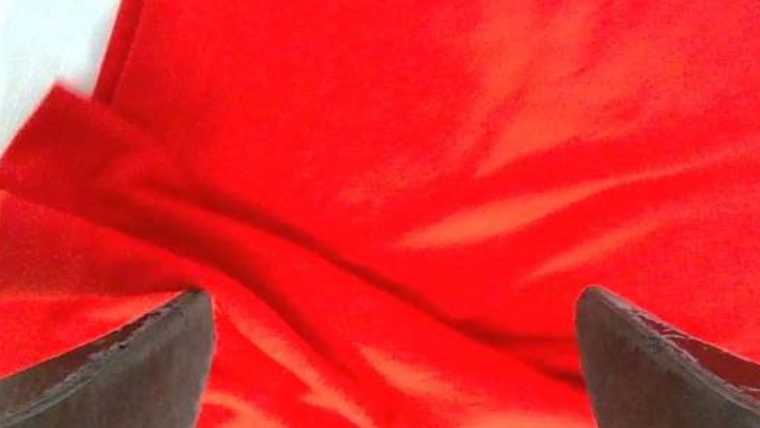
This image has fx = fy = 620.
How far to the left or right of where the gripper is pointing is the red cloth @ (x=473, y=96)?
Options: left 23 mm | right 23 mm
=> right 23 mm
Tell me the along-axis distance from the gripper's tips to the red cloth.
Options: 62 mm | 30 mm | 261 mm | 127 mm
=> 62 mm
